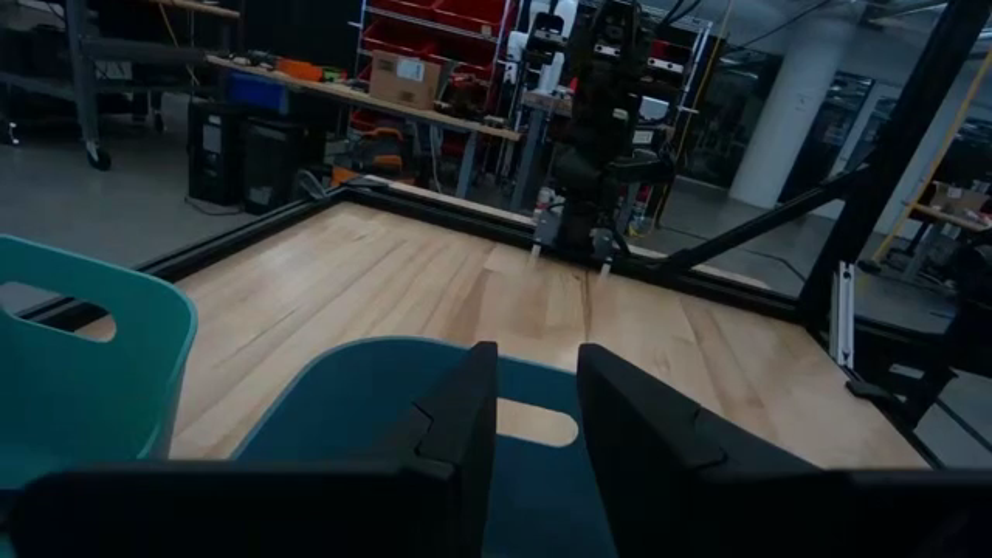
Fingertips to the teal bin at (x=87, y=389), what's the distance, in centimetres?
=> 26.2 cm away.
